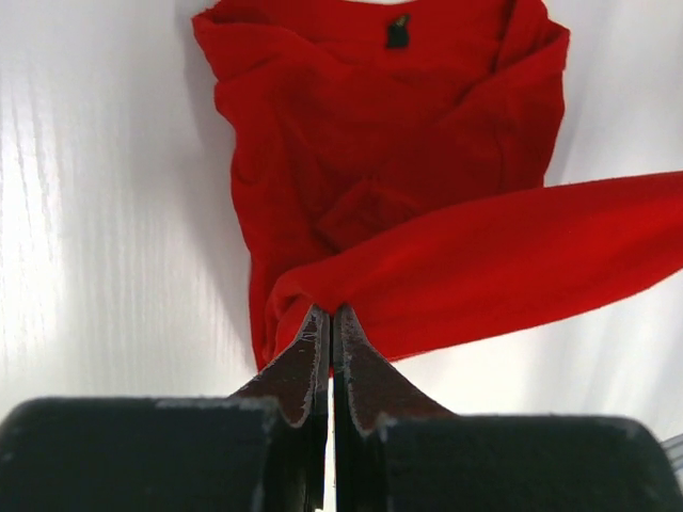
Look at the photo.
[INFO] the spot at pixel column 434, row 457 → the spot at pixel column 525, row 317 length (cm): 17.8
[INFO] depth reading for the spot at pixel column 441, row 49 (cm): 27.2
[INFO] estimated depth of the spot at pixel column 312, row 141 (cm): 25.3
